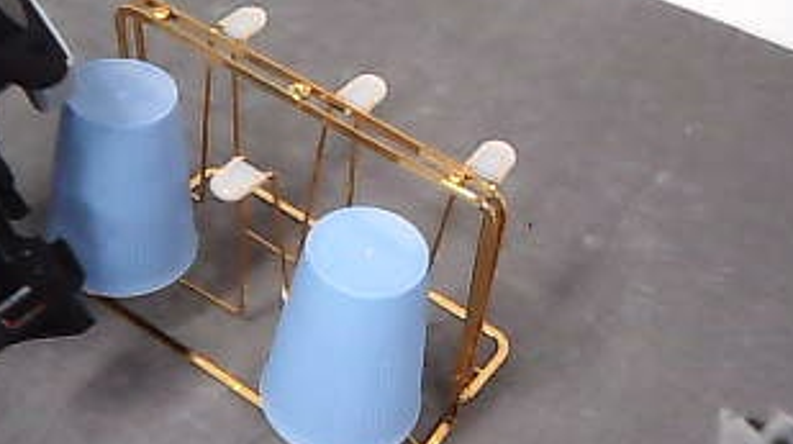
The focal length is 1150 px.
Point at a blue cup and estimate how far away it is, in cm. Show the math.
Pixel: (342, 383)
Endpoints: (278, 329), (424, 338)
Size in the image = √((424 - 278)² + (338 - 329)²) = 146 px
Physical size ≈ 6.8 cm
Distance = focal length × physical size / size in the image = 1150 × 6.8 / 146 = 53.6 cm
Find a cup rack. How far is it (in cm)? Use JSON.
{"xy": [245, 183], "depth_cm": 55.8}
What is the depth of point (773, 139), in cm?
80.5
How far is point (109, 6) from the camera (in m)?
0.84
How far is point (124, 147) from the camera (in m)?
0.55
